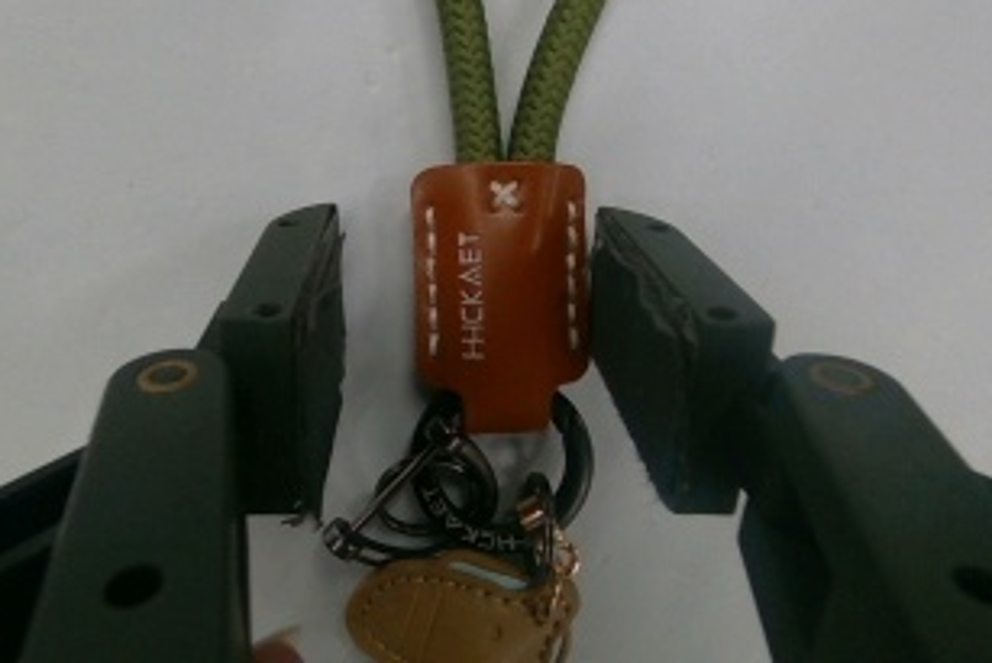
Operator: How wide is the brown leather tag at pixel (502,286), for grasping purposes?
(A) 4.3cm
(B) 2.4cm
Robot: (B) 2.4cm
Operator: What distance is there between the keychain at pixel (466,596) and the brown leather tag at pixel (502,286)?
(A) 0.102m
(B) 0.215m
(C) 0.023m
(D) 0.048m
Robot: (D) 0.048m
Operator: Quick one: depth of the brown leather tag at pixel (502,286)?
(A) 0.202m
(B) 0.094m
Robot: (B) 0.094m
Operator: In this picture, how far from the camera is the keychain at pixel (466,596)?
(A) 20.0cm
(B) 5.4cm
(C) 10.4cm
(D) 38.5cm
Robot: (C) 10.4cm
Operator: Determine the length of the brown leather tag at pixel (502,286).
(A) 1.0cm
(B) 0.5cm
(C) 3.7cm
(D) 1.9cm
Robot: (C) 3.7cm
